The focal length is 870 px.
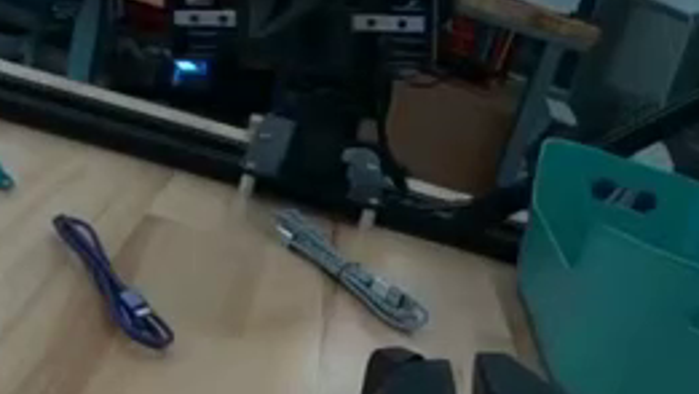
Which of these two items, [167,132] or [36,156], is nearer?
[36,156]

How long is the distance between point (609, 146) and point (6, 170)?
487 mm

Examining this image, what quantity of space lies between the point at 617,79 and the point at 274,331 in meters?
2.623

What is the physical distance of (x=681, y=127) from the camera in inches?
28.97

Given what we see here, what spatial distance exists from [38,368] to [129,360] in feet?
0.155

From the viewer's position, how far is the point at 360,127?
0.787m

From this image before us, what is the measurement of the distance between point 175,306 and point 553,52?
2.023 meters

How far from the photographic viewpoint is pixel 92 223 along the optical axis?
60.3 centimetres

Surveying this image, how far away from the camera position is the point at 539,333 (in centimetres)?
61.1

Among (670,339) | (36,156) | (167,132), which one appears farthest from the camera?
(167,132)

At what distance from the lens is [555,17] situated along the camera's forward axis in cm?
225.3

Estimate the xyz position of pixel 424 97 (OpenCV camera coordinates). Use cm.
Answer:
(21.1, -27.1, 242.2)

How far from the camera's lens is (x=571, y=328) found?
54.4 cm

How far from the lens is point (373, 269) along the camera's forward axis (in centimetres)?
67.4

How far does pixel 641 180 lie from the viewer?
73.3 centimetres

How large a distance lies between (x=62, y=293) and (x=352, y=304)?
195 mm

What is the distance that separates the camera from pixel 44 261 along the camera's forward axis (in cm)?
53.2

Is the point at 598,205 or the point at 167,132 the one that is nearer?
the point at 598,205

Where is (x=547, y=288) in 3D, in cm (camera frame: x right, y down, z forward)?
(13.9, 6.4, 59.7)

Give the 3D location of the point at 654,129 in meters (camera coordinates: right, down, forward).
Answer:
(0.264, -0.057, 0.739)

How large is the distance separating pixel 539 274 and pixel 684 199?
18.7 cm

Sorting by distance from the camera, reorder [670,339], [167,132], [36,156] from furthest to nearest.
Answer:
[167,132], [36,156], [670,339]
